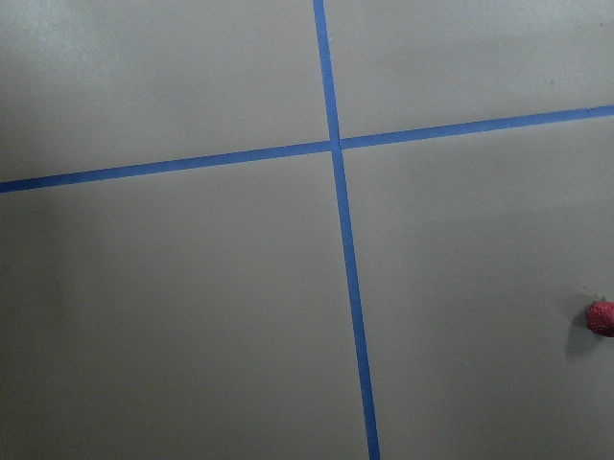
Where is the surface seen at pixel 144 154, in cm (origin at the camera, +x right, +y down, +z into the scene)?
(-15.4, -7.4, 42.1)

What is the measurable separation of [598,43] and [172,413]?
52.2cm

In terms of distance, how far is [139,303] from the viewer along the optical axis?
16.39 inches

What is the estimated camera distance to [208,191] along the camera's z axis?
0.418 meters

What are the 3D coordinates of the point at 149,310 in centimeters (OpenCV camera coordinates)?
(-14.7, 7.2, 41.6)

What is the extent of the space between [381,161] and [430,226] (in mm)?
75

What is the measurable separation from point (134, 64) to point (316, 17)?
0.178 metres

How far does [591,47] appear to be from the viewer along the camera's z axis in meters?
0.411

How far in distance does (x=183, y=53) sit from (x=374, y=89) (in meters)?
0.184

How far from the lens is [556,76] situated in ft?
1.348

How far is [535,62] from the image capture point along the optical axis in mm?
412

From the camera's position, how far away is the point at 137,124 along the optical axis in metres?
0.423

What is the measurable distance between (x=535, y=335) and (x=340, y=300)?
0.179m

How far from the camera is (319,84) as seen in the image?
16.46 inches

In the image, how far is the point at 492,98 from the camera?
41.2 centimetres

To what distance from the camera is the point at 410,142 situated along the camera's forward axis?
1.356 ft

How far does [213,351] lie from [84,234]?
0.538 feet

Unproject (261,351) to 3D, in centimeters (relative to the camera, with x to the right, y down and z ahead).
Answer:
(-4.2, 10.9, 41.1)
